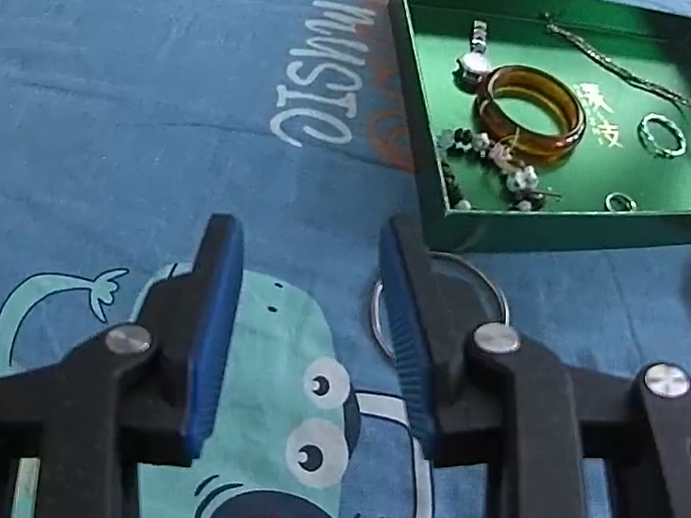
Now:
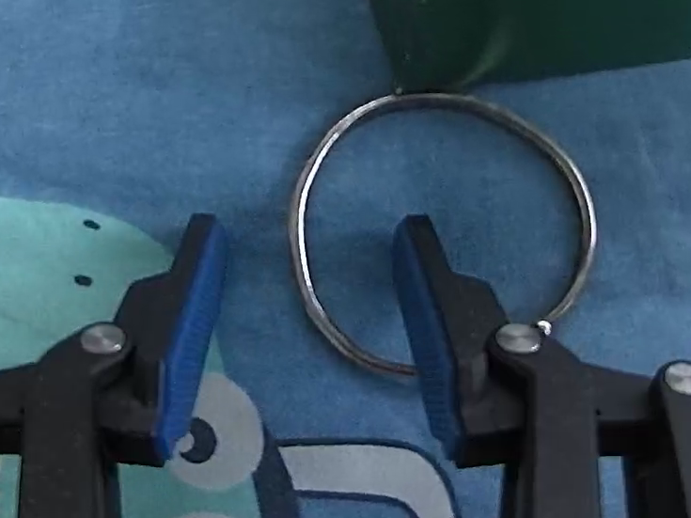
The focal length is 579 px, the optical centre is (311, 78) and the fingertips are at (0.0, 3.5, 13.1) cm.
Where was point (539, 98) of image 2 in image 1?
[492, 261]
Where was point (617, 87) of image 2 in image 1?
[535, 261]
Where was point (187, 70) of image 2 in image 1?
[330, 222]
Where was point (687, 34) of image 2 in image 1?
[583, 239]
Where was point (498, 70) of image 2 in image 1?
[475, 246]
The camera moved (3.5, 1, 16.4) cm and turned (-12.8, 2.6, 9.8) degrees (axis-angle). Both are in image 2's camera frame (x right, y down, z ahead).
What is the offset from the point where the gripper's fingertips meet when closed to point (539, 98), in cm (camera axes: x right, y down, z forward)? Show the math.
In image 1: (492, 261)
Lens distortion: too large to triangulate
Depth by eye ≈ 14.0 cm
Right of the camera ≈ 5.8 cm
Down from the camera ≈ 0.5 cm
Offset = (right, down, depth) - fingertips = (5.8, 0.5, 14.0) - (0.0, 3.5, 13.1) = (5.8, -3.0, 0.9) cm
Between the fingers? no
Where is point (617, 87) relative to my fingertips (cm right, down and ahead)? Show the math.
In image 1: (535, 261)
Lens distortion: too large to triangulate
Depth by eye ≈ 14.1 cm
Right of the camera ≈ 8.3 cm
Down from the camera ≈ 0.3 cm
Offset = (right, down, depth) - fingertips = (8.3, 0.3, 14.1) - (0.0, 3.5, 13.1) = (8.3, -3.2, 1.0) cm
Between the fingers? no
